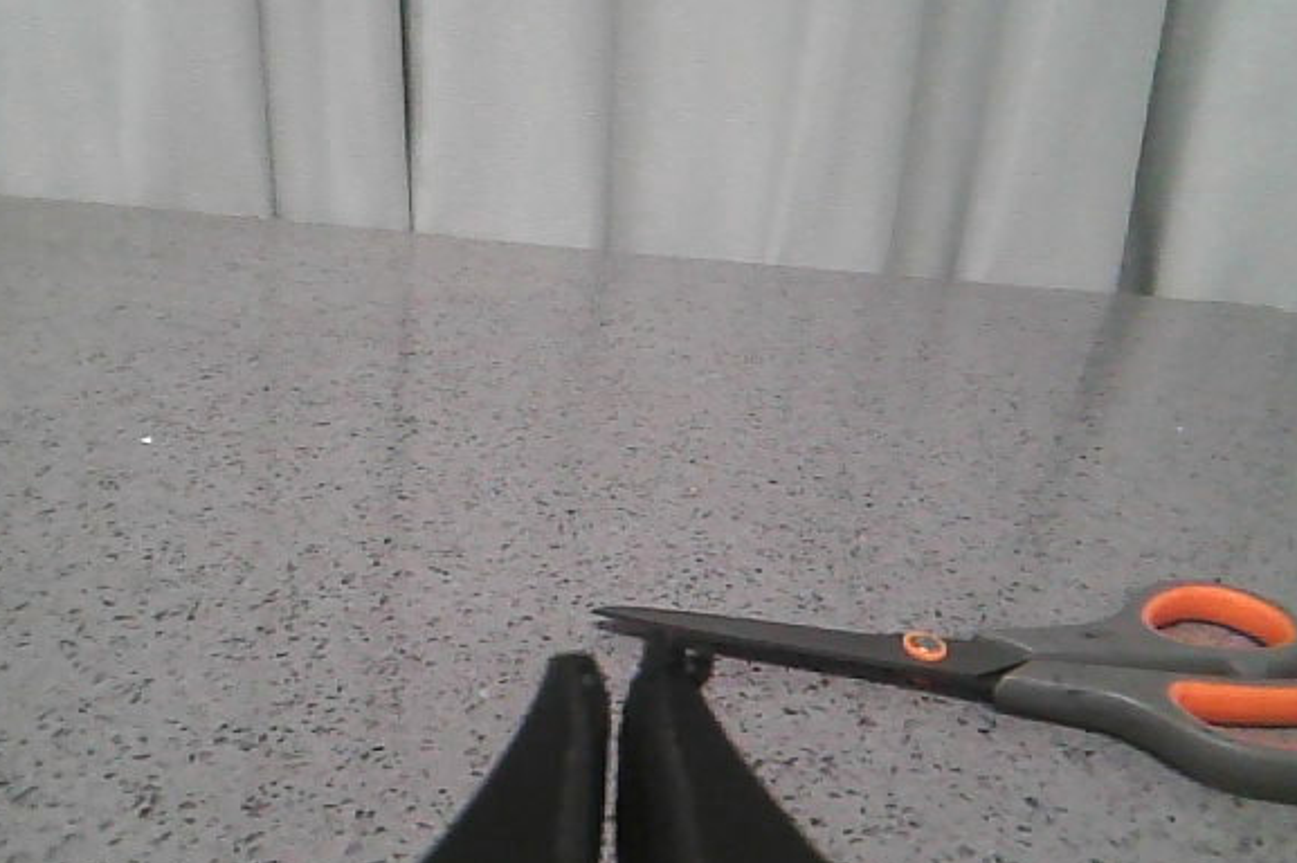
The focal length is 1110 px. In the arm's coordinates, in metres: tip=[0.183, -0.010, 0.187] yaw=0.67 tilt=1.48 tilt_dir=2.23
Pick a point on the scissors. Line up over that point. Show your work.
Scissors: pixel (1120, 677)
Spot straight below the gripper: below the image
Offset right in the image ~ 0.130 m
Offset up in the image ~ 0.121 m
Image right, in the arm's axes = (cos(yaw), sin(yaw)) = (cos(0.67), sin(0.67)) = (0.784, 0.621)
Image up, in the arm's axes = (-sin(yaw), cos(yaw)) = (-0.621, 0.784)
Move = offset right * image right + offset up * image up = 0.130 * (0.784, 0.621) + 0.121 * (-0.621, 0.784) = (0.027, 0.176) m
Goal = tip + move = (0.183, -0.010) + (0.027, 0.176) = (0.210, 0.166) m
Length of the move = sqrt(0.027**2 + 0.176**2) = 0.178 m
Lined up already (within 0.02 m)? 0.178 >= 0.02, so no
